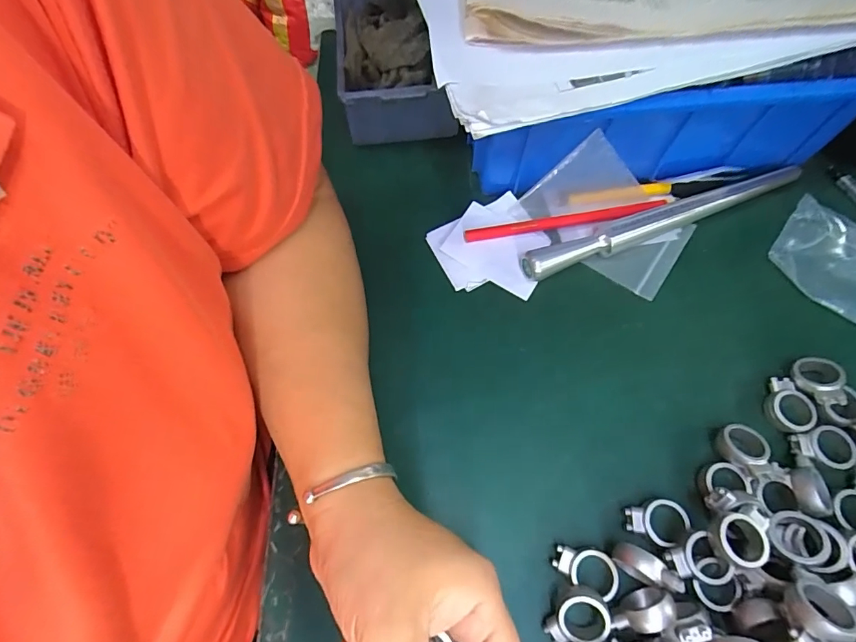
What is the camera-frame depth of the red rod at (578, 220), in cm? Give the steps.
Edge pixels: (464, 235), (666, 203)
Physical size across the view ≈ 15.3 cm
Size in pixels = √((666 - 464)² + (235 - 203)²) = 205 px
Focal length ≈ 440 px
Distance = focal length × physical size / size in pixels = 440 × 15.3 / 205 = 32.8 cm
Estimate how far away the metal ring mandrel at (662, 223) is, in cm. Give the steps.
Edge pixels: (522, 270), (802, 170)
Physical size across the view ≈ 22.0 cm
Size in pixels = √((802 - 522)² + (270 - 170)²) = 297 px
Distance = focal length × physical size / size in pixels = 440 × 22.0 / 297 = 32.6 cm
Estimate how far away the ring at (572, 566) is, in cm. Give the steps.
Edge pixels: (554, 551), (619, 585)
Physical size across the view ≈ 4.0 cm
Size in pixels = √((619 - 554)² + (585 - 551)²) = 73 px
Distance = focal length × physical size / size in pixels = 440 × 4.0 / 73 = 24.1 cm
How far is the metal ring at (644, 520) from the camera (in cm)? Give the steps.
Edge pixels: (624, 523), (691, 524)
Physical size across the view ≈ 3.8 cm
Size in pixels = √((691 - 624)² + (524 - 523)²) = 67 px
Distance = focal length × physical size / size in pixels = 440 × 3.8 / 67 = 25.0 cm
